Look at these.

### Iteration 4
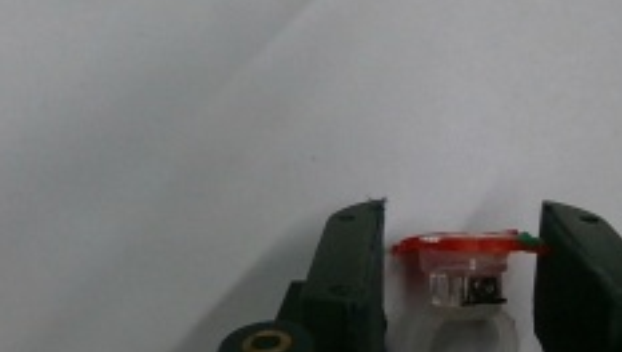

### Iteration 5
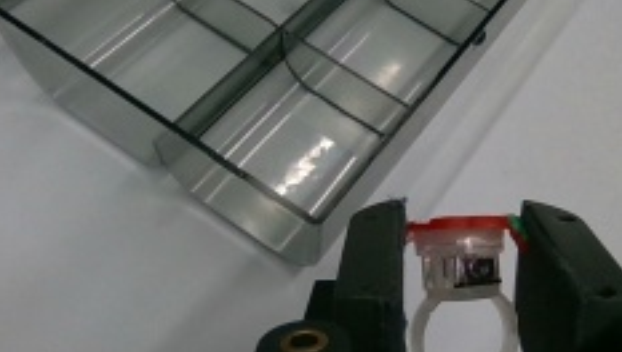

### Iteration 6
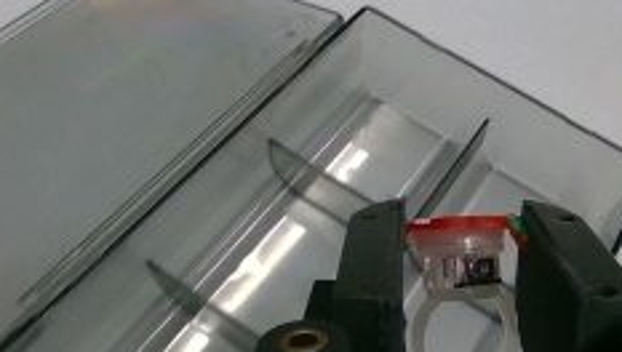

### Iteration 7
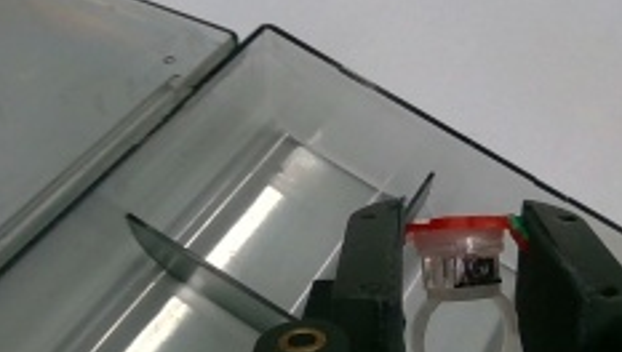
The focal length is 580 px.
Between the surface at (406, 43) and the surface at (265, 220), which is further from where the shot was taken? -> surface at (406, 43)
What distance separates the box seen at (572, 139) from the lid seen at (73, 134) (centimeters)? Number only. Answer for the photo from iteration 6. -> 19.0
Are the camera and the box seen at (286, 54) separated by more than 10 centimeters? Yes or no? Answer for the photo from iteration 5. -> yes
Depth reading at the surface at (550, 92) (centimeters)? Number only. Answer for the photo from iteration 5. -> 23.5
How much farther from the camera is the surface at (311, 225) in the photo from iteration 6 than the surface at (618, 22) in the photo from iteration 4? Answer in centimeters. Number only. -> 8.0
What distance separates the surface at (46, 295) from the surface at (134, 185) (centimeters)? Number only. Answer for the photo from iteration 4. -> 2.5
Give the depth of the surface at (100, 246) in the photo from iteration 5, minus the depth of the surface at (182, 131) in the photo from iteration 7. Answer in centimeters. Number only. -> 3.0
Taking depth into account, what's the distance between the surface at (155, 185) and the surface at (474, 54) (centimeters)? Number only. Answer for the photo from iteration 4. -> 7.7
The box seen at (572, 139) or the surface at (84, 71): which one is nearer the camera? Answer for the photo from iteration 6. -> box seen at (572, 139)
